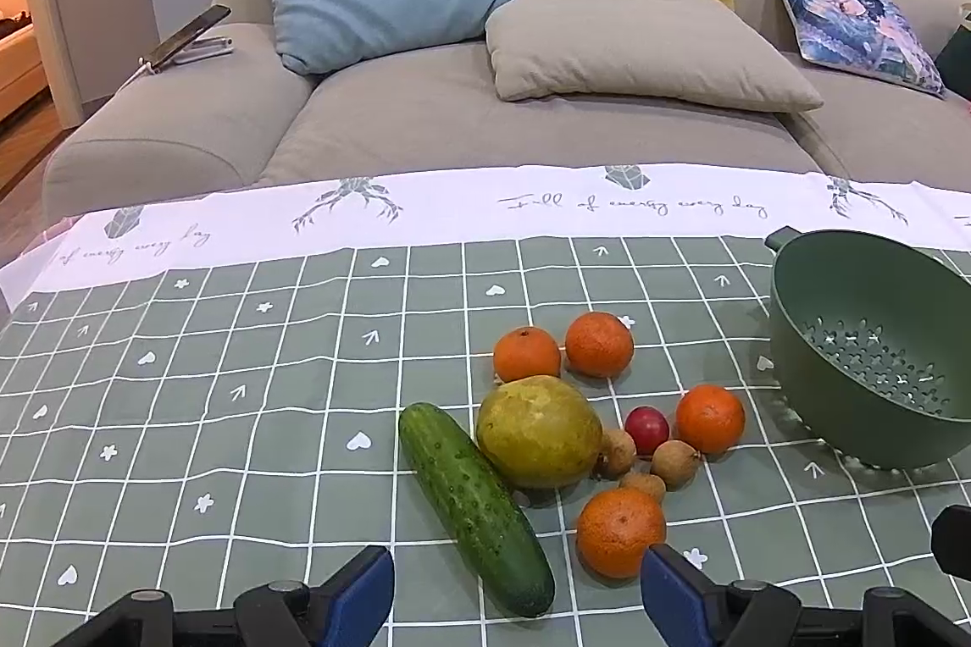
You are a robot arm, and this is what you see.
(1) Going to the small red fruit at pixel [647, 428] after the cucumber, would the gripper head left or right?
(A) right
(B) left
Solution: A
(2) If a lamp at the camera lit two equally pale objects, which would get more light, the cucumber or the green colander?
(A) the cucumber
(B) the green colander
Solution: A
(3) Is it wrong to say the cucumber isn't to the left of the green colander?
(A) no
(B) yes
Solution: B
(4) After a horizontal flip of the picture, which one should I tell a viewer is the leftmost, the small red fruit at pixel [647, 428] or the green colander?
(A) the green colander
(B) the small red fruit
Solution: A
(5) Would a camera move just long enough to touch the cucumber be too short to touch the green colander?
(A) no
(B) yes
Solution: B
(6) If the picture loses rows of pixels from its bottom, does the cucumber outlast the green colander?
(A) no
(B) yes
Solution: A
